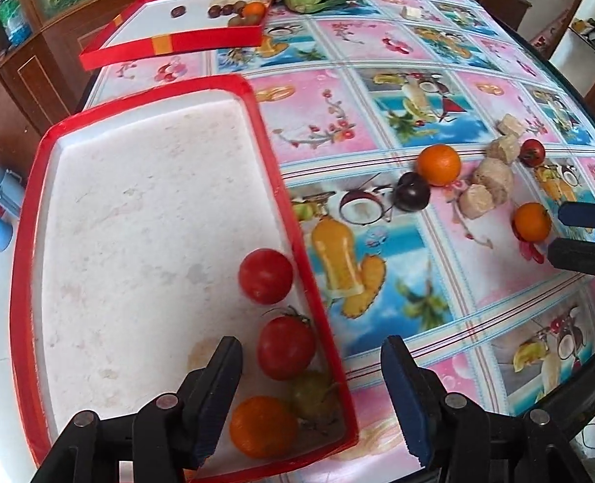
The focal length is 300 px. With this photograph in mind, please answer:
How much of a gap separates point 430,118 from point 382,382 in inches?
9.70

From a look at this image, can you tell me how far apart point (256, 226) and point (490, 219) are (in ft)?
0.615

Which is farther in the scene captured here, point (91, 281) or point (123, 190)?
point (123, 190)

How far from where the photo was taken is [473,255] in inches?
7.87

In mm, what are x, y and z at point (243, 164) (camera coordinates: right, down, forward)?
(-42, -60, 227)

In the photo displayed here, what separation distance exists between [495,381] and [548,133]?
33.5cm

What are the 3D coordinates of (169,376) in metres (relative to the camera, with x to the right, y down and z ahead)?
(-0.077, 0.078, 0.154)

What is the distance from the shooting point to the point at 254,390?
0.506 ft

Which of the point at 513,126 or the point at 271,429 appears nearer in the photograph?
the point at 271,429

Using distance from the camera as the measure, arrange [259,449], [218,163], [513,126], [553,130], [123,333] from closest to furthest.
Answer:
[259,449]
[123,333]
[218,163]
[513,126]
[553,130]

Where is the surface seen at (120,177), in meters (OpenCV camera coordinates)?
(-0.145, -0.055, 0.214)

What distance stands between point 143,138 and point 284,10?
33.0cm

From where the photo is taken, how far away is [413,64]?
0.309 meters

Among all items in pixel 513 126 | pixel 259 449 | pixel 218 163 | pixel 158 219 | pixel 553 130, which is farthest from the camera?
pixel 553 130

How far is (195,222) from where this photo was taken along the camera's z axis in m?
0.201

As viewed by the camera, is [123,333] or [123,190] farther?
[123,190]

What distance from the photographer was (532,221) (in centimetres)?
18.8

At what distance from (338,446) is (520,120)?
399 mm

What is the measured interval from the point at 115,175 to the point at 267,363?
0.634 feet

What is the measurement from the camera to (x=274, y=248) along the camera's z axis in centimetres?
19.6

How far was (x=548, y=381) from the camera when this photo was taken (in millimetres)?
152

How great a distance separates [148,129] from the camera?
23.9 centimetres

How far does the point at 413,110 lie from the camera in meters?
0.268
